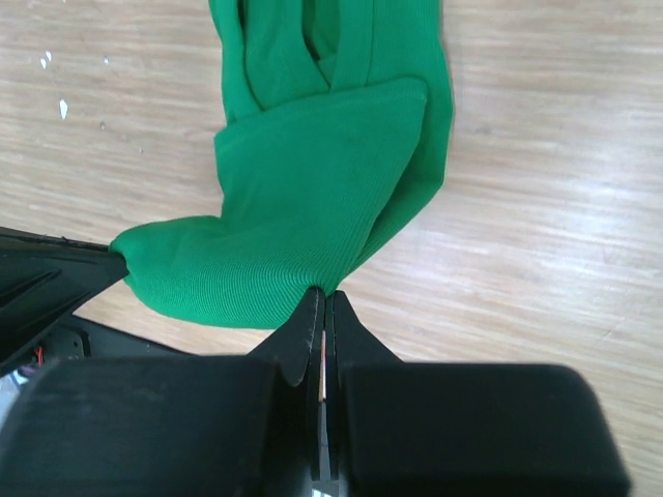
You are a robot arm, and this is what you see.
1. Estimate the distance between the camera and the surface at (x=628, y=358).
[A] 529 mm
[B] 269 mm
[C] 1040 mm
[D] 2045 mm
[B] 269 mm
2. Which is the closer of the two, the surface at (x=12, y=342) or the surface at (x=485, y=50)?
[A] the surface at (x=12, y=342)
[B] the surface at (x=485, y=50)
[A] the surface at (x=12, y=342)
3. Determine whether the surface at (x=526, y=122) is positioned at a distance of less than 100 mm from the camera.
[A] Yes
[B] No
[B] No
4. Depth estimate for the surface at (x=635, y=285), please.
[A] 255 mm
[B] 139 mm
[A] 255 mm
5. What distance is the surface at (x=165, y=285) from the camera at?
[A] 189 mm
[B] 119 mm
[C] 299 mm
[A] 189 mm
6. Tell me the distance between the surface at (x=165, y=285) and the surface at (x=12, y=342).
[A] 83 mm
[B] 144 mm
[A] 83 mm
